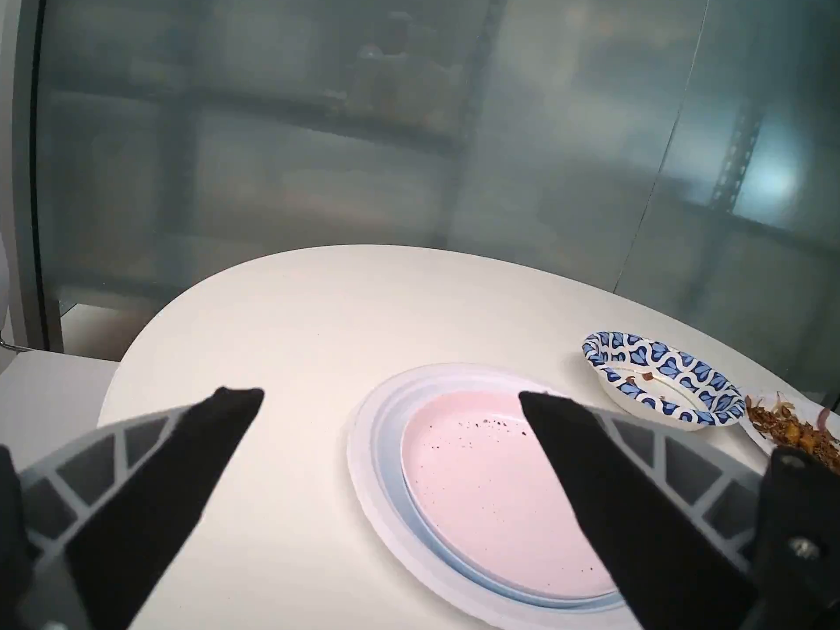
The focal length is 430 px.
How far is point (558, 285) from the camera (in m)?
0.809
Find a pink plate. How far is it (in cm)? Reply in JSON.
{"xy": [479, 474], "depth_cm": 29.8}
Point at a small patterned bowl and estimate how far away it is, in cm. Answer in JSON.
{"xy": [685, 389], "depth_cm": 47.6}
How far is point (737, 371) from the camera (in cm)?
59.1
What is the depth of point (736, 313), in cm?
112.1
